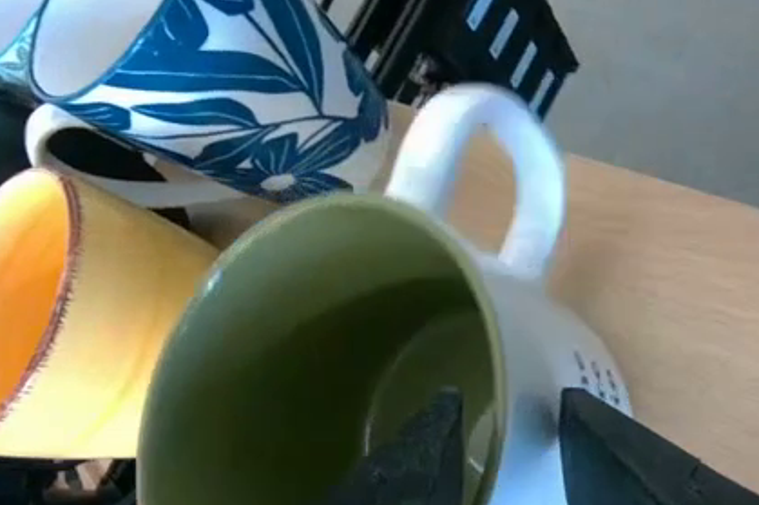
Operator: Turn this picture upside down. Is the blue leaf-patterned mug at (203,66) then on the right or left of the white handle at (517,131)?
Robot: right
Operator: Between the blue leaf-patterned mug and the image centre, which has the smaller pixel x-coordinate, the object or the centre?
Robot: the object
